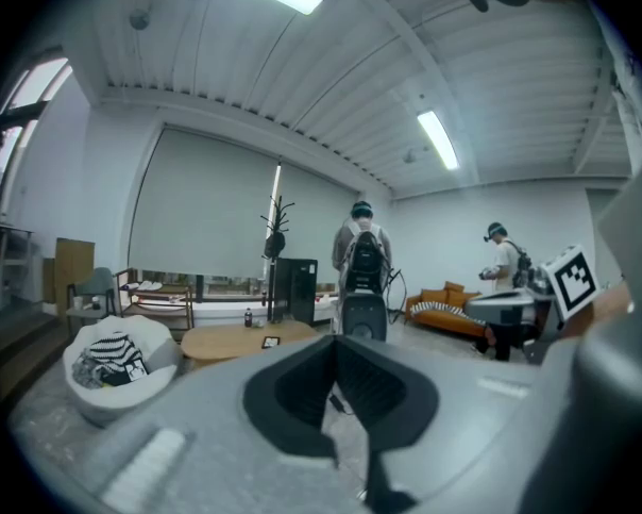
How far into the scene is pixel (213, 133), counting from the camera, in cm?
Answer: I'd say 149.0 cm.
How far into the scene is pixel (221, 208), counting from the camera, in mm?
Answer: Close to 1686 mm.
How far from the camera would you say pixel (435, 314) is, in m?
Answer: Around 2.060 m.
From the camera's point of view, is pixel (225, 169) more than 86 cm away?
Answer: Yes.
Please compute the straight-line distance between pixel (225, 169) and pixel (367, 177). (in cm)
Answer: It comes to 230.6 cm.
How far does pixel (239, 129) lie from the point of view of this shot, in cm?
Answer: That's 153.5 cm.
